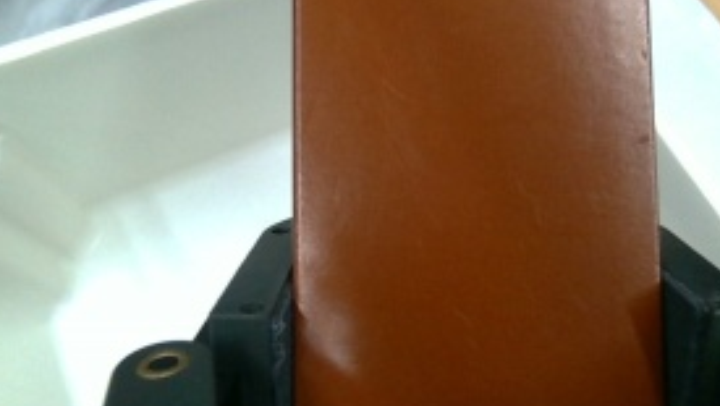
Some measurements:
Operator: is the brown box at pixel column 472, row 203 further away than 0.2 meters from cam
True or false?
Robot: false
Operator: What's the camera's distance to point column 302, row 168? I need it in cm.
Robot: 7.9 centimeters from the camera.
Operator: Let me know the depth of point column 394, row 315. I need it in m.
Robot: Approximately 0.077 meters.
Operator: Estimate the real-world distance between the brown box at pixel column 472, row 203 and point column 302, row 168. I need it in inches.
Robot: Somewhere around 0.9 inches.
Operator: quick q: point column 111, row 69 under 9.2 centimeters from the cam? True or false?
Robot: false
